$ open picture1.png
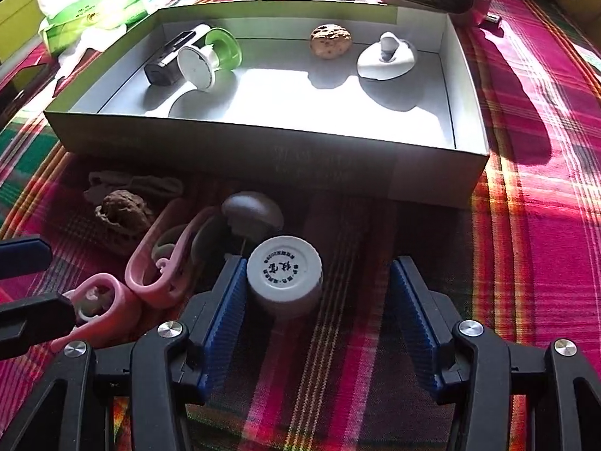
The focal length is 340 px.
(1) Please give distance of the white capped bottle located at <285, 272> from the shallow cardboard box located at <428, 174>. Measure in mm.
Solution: 68 millimeters
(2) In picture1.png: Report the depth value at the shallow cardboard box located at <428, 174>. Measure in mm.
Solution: 130 millimeters
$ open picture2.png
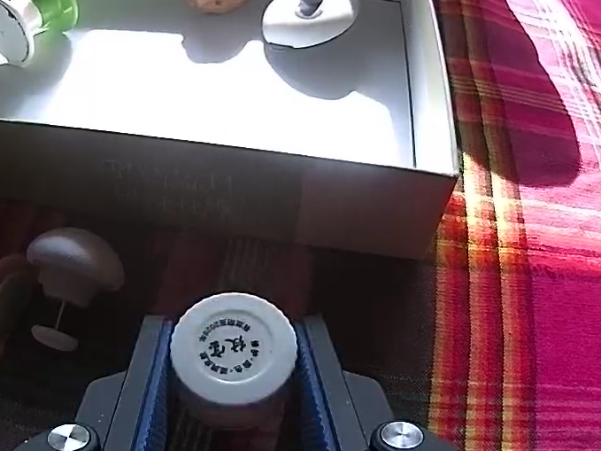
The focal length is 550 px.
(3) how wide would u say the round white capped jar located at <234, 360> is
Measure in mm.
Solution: 26 millimeters
